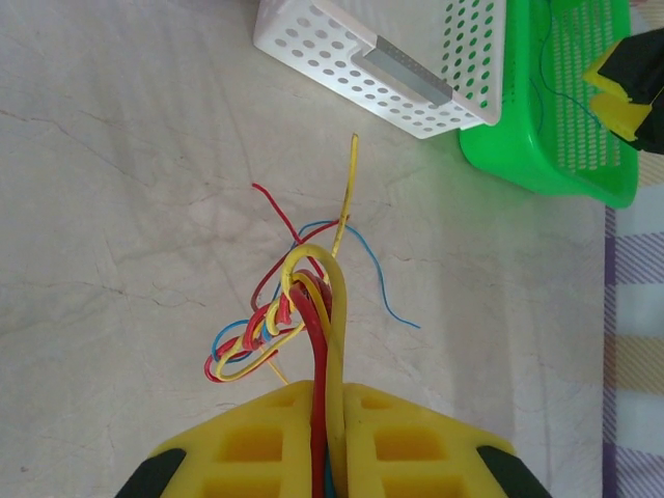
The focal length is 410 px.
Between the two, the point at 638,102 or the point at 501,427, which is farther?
the point at 501,427

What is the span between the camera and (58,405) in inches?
8.53

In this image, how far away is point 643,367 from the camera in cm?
64.3

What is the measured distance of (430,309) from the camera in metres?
0.40

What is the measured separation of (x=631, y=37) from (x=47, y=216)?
0.46 meters

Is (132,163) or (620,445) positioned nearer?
(132,163)

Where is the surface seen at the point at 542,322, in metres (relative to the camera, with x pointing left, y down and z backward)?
(-0.277, 0.092, -0.519)

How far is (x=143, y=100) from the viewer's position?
0.26m

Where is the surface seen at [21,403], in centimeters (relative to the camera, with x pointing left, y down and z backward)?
(15.7, 7.9, -20.8)

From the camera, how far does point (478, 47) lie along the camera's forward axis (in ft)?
1.24

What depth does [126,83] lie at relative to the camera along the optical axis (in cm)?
25.2

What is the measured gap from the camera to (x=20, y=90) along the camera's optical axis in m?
0.22

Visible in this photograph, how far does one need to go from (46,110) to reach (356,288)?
24.4 centimetres

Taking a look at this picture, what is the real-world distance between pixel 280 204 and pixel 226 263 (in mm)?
62

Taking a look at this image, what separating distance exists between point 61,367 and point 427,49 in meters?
0.42

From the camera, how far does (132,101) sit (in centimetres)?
25.3

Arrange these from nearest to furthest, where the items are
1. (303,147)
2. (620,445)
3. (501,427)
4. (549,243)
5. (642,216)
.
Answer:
(303,147)
(501,427)
(549,243)
(620,445)
(642,216)
